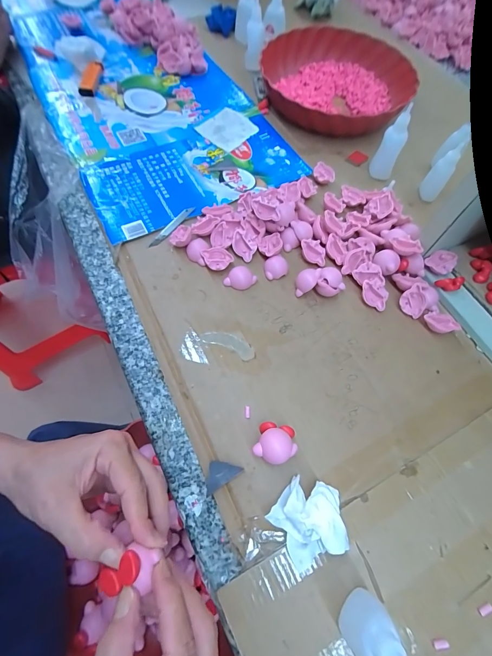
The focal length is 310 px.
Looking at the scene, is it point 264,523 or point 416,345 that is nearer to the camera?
point 264,523

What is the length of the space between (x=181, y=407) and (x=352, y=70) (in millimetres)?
632

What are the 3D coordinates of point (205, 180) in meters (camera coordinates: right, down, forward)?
(-0.055, -0.202, 0.427)

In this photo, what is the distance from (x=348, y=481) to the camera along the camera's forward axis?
279 millimetres

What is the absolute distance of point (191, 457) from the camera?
289 millimetres

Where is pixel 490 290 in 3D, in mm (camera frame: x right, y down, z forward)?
(274, -42, 350)

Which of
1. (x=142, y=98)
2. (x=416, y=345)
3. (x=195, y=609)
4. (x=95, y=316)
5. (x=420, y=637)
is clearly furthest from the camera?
(x=95, y=316)

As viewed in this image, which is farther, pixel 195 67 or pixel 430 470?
pixel 195 67

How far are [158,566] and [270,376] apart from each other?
17.8cm

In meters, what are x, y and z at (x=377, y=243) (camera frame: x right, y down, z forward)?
(0.162, -0.104, 0.383)

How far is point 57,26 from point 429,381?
81.8 centimetres

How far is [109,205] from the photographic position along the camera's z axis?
0.396 m

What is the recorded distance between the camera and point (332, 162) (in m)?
0.458

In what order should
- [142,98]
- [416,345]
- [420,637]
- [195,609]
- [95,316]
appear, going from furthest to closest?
[95,316]
[142,98]
[416,345]
[420,637]
[195,609]

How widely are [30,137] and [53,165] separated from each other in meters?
0.079

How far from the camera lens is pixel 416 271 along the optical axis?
368mm

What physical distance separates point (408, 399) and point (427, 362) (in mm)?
51

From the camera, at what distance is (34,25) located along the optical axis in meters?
0.556

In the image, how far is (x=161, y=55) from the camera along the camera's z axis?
20.49 inches

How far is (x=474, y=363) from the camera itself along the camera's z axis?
338 mm

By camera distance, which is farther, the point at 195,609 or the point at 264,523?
the point at 264,523

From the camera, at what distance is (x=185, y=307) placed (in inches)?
13.58

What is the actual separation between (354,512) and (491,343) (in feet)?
0.762
